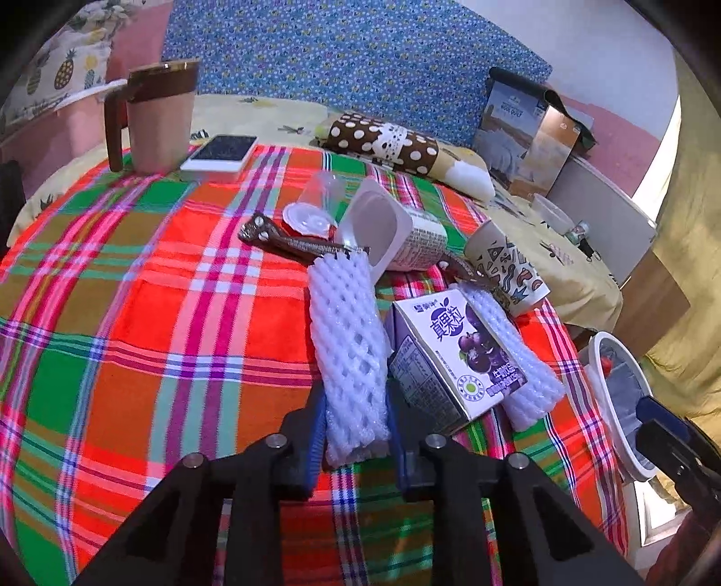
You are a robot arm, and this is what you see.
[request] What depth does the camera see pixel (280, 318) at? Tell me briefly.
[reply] 0.144 meters or so.
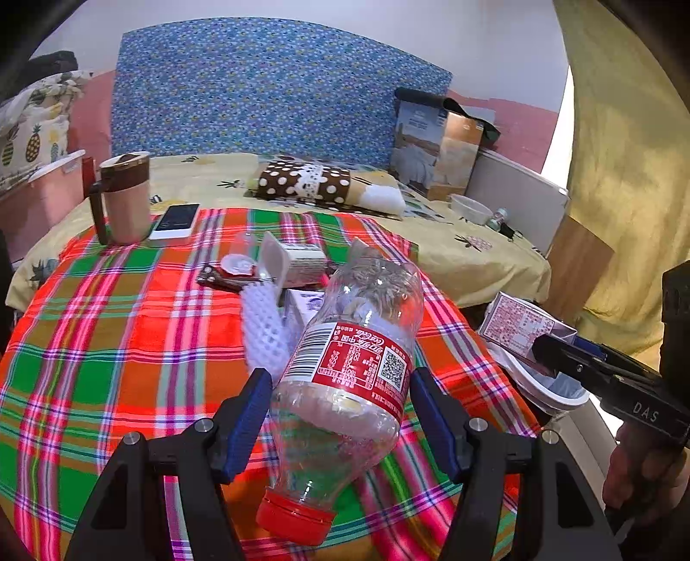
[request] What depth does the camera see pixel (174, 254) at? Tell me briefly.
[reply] 0.288 meters or so.
